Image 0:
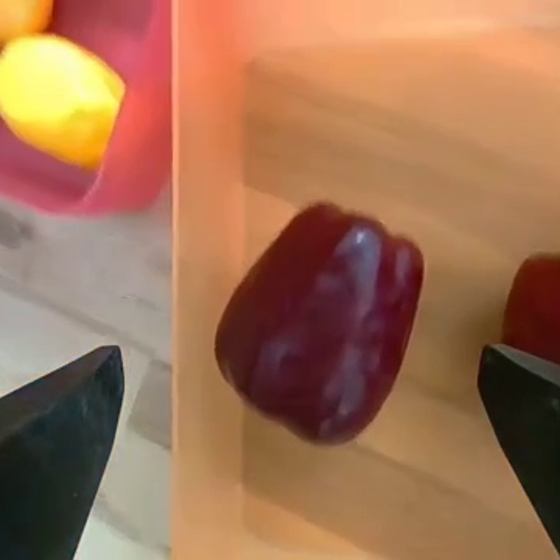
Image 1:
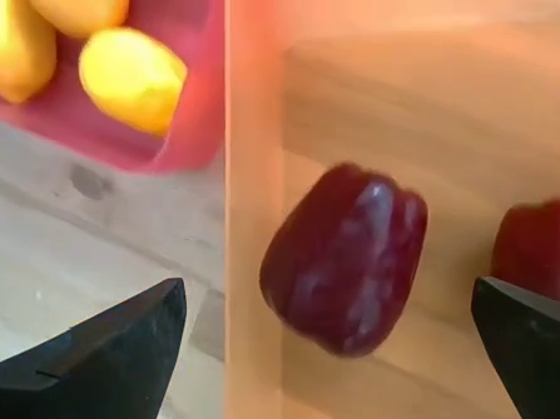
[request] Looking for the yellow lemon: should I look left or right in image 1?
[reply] Left
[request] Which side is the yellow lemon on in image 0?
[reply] Left
